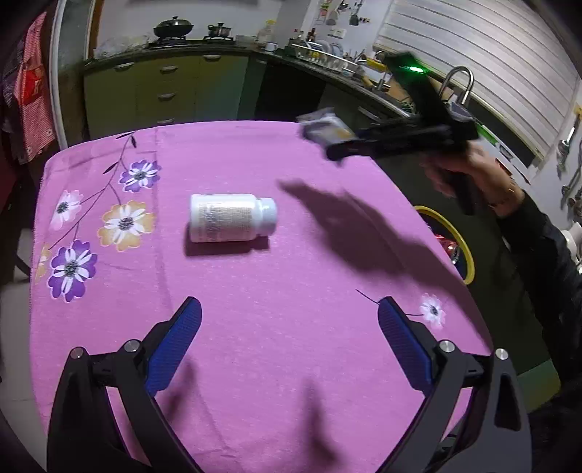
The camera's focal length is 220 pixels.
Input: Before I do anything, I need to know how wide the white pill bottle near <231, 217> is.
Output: 45 millimeters.
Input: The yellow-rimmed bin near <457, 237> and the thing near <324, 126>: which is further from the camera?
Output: The yellow-rimmed bin.
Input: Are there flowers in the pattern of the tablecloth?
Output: Yes, there are.
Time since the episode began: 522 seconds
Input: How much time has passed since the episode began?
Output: 522 seconds
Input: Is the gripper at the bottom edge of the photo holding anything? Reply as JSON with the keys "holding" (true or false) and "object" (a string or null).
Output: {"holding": false, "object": null}
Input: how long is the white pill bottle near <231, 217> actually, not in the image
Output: 84 millimeters.
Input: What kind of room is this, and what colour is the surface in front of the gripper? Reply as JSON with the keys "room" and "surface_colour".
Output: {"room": "kitchen", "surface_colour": "pink"}
